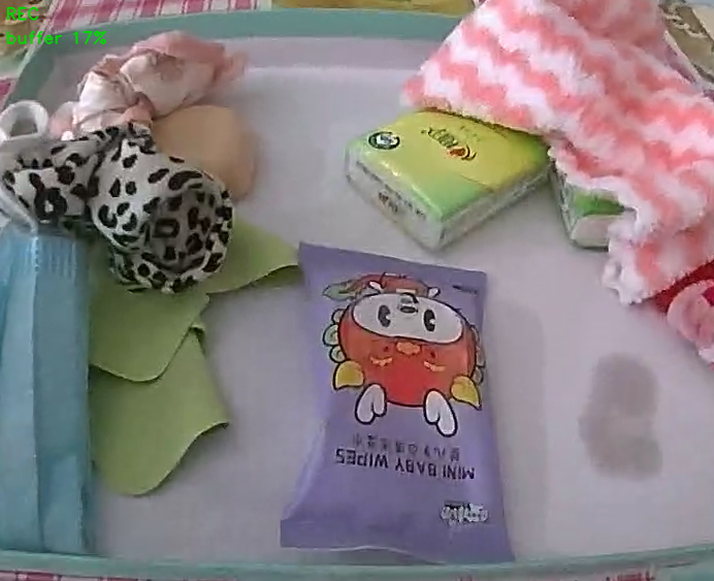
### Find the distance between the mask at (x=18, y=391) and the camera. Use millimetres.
around 144 millimeters

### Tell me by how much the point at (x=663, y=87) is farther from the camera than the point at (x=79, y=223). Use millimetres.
around 42 millimeters

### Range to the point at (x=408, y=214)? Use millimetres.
around 213 millimeters

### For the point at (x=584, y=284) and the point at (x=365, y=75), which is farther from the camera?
the point at (x=365, y=75)

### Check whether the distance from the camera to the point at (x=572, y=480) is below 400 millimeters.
yes

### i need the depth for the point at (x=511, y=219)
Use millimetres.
around 231 millimeters

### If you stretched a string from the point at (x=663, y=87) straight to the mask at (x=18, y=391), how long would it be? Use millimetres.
around 229 millimeters

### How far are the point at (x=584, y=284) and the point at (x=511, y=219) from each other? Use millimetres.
around 36 millimeters

